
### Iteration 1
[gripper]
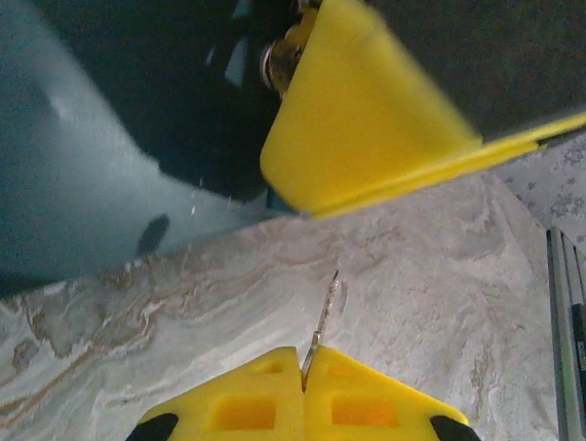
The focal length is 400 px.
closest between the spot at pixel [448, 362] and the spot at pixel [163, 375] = the spot at pixel [163, 375]

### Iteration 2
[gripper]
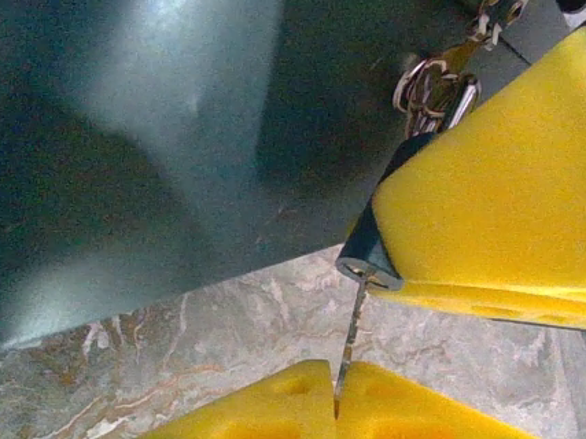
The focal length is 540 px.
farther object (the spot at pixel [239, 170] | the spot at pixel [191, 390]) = the spot at pixel [191, 390]
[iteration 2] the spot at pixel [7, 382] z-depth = 124 mm
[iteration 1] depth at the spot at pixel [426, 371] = 248 mm
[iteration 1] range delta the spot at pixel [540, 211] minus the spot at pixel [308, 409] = 547 mm
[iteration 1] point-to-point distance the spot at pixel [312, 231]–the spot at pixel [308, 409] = 196 mm
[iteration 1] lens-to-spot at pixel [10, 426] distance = 117 mm
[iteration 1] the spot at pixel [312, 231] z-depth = 260 mm
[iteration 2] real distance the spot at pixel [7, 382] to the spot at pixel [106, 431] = 27 mm
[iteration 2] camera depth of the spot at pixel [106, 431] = 138 mm
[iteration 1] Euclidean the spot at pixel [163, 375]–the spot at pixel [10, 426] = 49 mm
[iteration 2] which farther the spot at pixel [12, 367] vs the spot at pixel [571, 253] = the spot at pixel [12, 367]
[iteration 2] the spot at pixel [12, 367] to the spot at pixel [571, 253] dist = 121 mm
